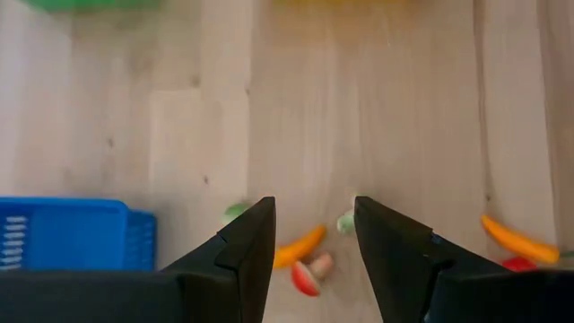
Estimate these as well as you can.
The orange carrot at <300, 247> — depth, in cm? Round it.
22 cm.
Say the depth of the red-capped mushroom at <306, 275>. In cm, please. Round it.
21 cm.
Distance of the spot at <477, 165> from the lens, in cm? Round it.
22 cm.
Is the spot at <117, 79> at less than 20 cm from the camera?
Nope.
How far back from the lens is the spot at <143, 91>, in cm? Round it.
27 cm.
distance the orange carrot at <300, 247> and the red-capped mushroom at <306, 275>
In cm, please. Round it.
2 cm.
